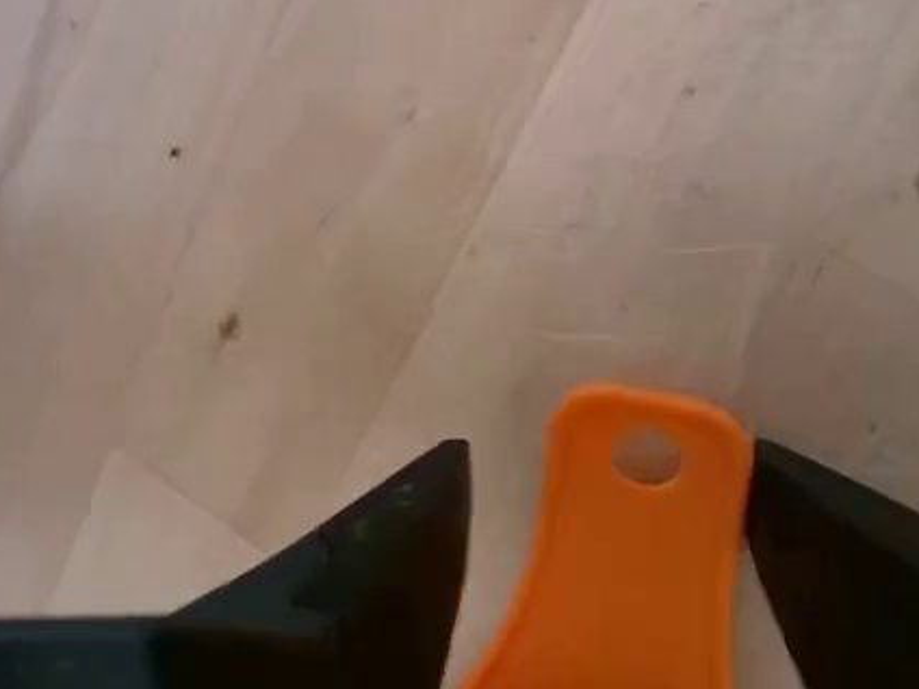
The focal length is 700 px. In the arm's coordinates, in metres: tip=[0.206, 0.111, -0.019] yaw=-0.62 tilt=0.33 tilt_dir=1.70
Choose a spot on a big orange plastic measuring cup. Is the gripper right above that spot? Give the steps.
Big orange plastic measuring cup: at (607, 664)
Spot straight below the gripper: (613, 479)
Offset right in the picture ~ 0.001 m
Offset up in the picture ~ -0.022 m
Picture right, in the arm's axes = (cos(yaw), sin(yaw)) = (cos(-0.62), sin(-0.62)) = (0.814, -0.581)
Picture up, in the arm's axes = (-sin(yaw), cos(yaw)) = (0.581, 0.814)
Move = offset right * picture right + offset up * picture up = 0.001 * (0.814, -0.581) + (-0.022) * (0.581, 0.814) = (-0.012, -0.018) m
Target = tip + move = (0.206, 0.111) + (-0.012, -0.018) = (0.194, 0.093) m
Length of the move = sqrt((-0.012)**2 + (-0.018)**2) = 0.022 m
Lined up (within 0.02 m)? 0.022 >= 0.02, so no
